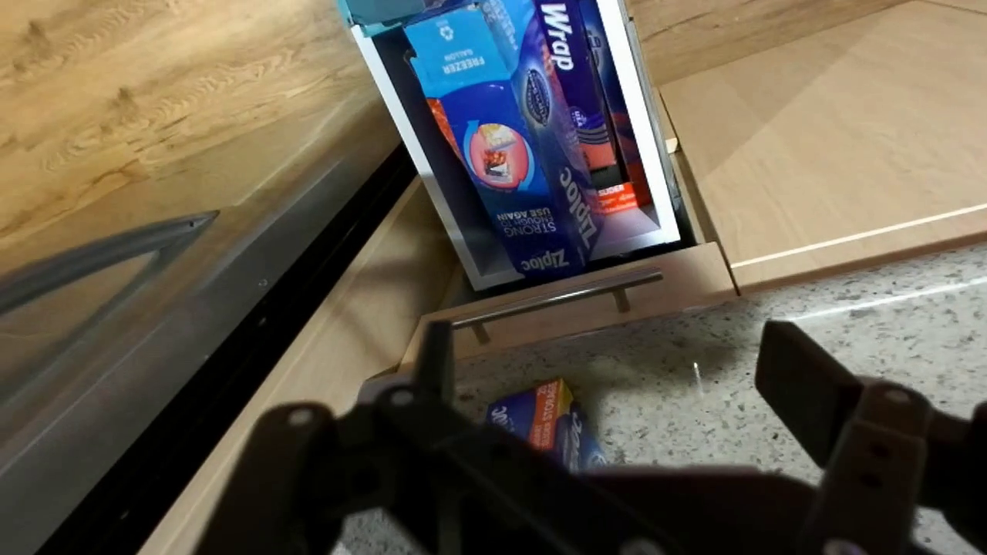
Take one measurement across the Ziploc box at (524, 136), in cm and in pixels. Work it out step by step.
Real size: about 12.3 cm
Edge pixels: (460, 158), (571, 121)
Size in the image = sqrt((571 - 460)^2 + (158 - 121)^2) = 117 px
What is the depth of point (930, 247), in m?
0.40
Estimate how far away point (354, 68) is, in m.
1.20
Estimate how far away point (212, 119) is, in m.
1.32
